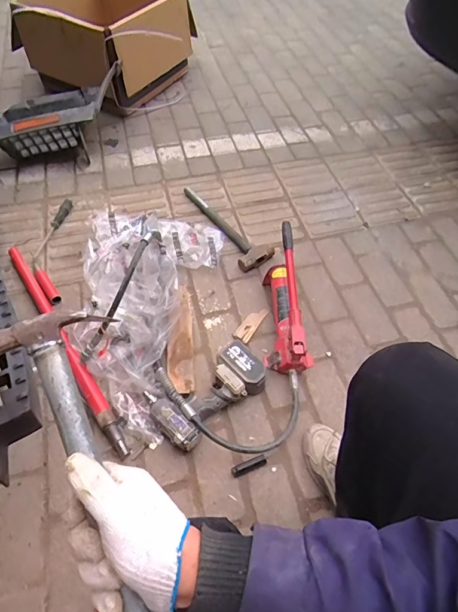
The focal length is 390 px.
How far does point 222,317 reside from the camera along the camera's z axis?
1.041 metres

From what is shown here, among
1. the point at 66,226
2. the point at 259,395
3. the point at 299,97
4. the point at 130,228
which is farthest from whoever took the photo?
the point at 299,97

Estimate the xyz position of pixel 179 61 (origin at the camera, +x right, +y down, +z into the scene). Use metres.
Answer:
(-0.214, -1.058, 1.681)

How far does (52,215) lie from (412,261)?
1134mm

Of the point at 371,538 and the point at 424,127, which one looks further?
the point at 424,127

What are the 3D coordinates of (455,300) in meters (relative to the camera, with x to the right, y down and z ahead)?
(0.628, -0.014, 1.075)

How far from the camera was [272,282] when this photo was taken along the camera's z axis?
1.054m

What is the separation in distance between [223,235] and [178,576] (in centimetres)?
98.2

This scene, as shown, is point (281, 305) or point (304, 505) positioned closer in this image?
point (304, 505)

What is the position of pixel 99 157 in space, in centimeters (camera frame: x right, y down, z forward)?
(-48.3, -55.4, 144.8)

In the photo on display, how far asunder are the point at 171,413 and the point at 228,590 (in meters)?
0.531

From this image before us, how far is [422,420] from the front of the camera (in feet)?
1.232

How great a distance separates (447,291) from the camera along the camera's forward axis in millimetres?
1095

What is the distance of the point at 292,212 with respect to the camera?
1286 millimetres

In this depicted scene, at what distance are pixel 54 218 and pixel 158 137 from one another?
55.2 centimetres

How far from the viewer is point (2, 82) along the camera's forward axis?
174.5cm

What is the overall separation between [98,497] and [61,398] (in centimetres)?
9.1

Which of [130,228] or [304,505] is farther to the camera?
[130,228]

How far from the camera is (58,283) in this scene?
1.090m

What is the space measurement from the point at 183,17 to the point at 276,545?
1922 mm

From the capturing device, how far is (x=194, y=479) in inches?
31.96

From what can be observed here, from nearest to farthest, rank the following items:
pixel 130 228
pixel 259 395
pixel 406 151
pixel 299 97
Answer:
pixel 259 395, pixel 130 228, pixel 406 151, pixel 299 97

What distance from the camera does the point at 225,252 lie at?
1.170 m
